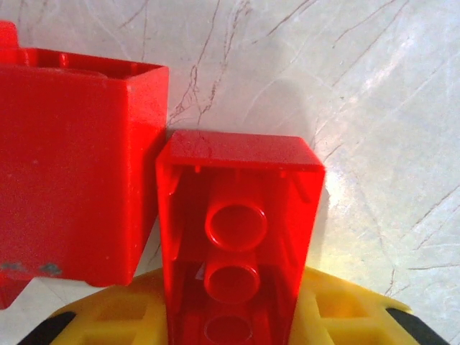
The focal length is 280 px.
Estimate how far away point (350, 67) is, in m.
0.067
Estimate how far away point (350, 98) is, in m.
0.070
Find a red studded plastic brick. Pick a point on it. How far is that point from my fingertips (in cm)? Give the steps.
Where the fingertips would meet: pixel (228, 280), depth ≈ 9.3 cm
Red studded plastic brick: pixel (238, 194), depth ≈ 6.1 cm
Ahead = object depth − fingertip depth = 6.1 − 9.3 = -3.2 cm
Right of the fingertips ≈ 0.2 cm
Down from the fingertips ≈ -3.1 cm
Straight-line distance = √(ahead² + right² + down²) = √((-3.2)² + 0.2² + (-3.1)²) = 4.5 cm
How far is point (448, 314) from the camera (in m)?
0.101
